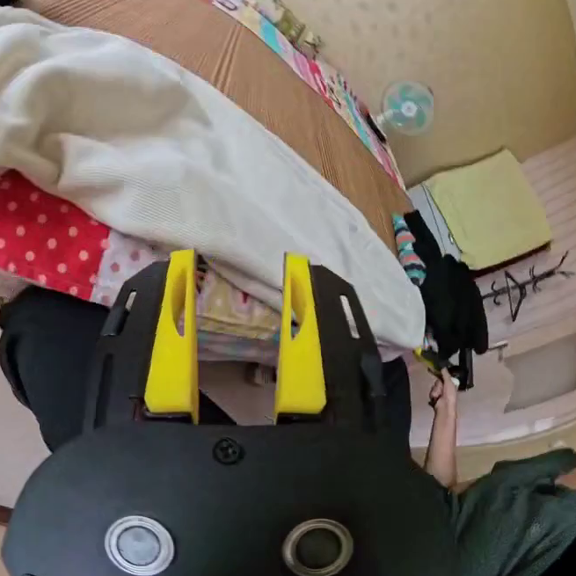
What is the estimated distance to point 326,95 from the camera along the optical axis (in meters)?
0.97

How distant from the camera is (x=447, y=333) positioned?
35.43 inches

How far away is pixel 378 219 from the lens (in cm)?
89.3

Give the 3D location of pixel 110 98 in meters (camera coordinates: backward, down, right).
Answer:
(-0.149, -0.180, -0.163)

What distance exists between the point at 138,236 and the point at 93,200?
0.06 metres

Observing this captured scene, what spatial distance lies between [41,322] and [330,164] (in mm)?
768

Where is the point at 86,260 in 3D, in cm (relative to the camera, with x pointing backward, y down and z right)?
(-17.9, -2.1, -18.5)

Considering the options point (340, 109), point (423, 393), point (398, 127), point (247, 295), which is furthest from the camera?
point (423, 393)

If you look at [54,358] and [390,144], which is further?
[390,144]

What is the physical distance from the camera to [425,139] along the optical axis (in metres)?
1.89

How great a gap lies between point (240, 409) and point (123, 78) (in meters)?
1.20

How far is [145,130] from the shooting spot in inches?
7.92

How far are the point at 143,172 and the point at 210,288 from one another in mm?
150

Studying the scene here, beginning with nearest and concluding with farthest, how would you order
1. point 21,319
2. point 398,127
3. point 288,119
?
point 21,319
point 288,119
point 398,127

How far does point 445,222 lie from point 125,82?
268.9 centimetres

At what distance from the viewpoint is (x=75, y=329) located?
18.1 centimetres

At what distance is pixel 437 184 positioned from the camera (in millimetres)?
2232

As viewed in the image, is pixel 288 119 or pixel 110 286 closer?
pixel 110 286

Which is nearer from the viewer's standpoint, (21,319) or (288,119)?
(21,319)

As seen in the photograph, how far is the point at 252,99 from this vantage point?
1.498ft

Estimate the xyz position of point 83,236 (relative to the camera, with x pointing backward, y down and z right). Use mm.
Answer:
(-174, -44, -187)

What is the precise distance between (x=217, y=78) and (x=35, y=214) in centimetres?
45.0

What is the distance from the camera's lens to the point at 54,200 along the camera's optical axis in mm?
151
